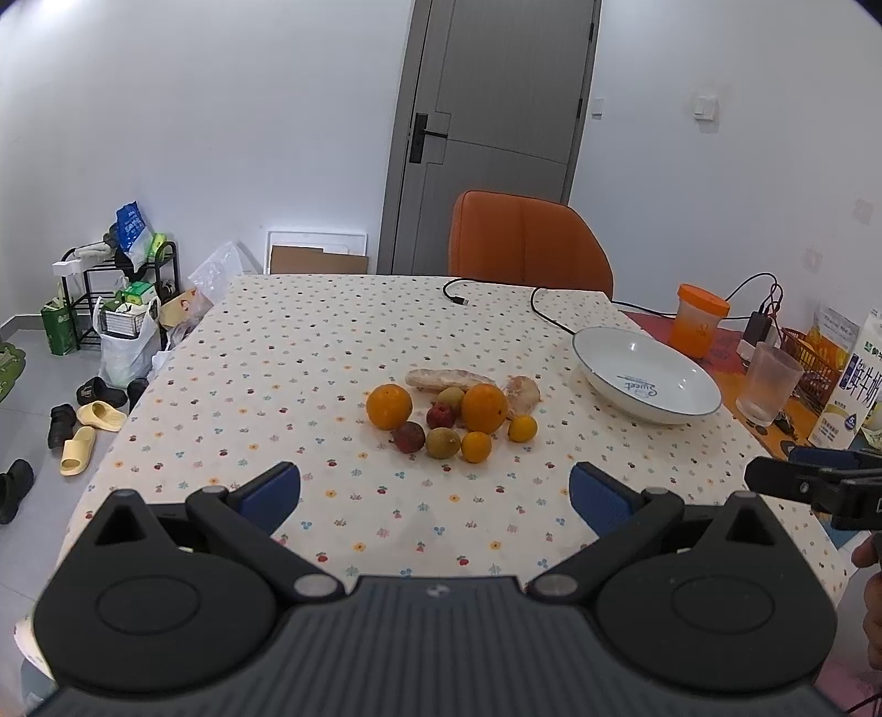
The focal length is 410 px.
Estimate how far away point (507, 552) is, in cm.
25.1
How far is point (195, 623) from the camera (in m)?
0.044
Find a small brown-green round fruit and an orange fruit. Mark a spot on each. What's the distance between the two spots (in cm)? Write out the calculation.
Small brown-green round fruit: at (442, 442), depth ≈ 31.7 cm
Orange fruit: at (390, 404), depth ≈ 33.6 cm
Offset in the image plane ≈ 5.1 cm
Depth offset = 33.6 − 31.7 = 1.9 cm
Total distance = √(offset in the image plane² + depth offset²) = √(5.1² + 1.9²) = 5.4 cm
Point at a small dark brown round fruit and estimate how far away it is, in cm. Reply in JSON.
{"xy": [408, 439], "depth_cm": 32.0}
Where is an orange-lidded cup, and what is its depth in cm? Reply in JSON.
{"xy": [703, 309], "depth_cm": 57.8}
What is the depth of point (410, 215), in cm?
177.9
